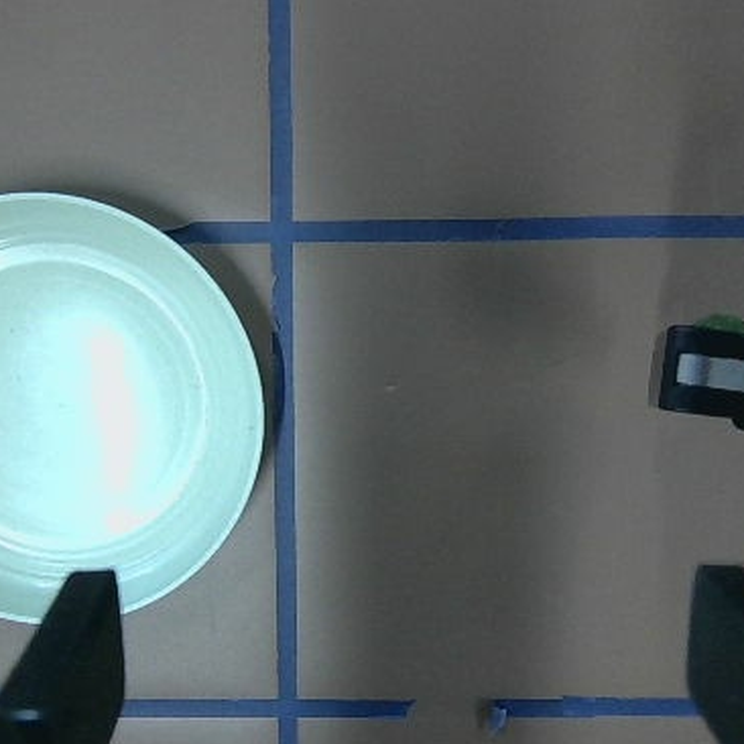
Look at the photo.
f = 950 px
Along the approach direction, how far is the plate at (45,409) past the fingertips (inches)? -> around 11.0 in
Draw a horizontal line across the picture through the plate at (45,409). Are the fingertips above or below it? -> below
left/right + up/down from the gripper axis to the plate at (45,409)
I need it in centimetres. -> left 15.3 cm, down 4.0 cm
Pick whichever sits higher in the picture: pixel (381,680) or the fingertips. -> the fingertips
